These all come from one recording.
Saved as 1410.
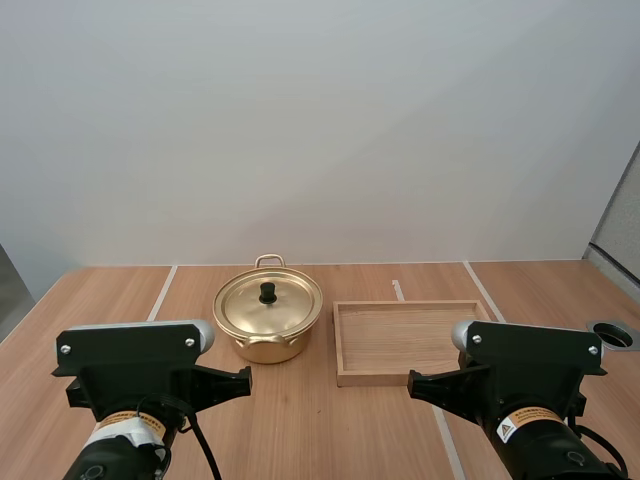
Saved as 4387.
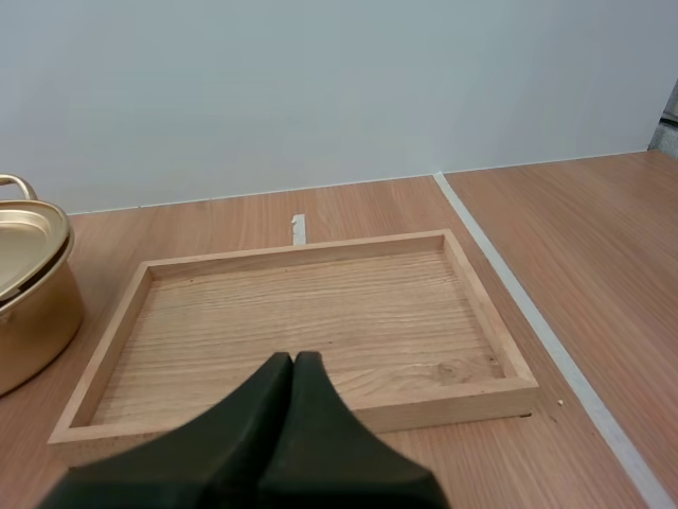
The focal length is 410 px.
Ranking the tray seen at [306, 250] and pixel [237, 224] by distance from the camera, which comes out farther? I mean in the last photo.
Pixel [237, 224].

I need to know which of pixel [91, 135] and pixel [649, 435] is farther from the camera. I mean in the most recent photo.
Pixel [91, 135].

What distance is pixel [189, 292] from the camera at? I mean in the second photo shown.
Roughly 32.6 centimeters.

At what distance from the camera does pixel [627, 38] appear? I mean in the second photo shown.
Roughly 40.5 centimeters.

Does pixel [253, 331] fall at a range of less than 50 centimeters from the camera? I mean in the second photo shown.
Yep.

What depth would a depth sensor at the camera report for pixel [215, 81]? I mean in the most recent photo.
Roughly 39.3 centimeters.

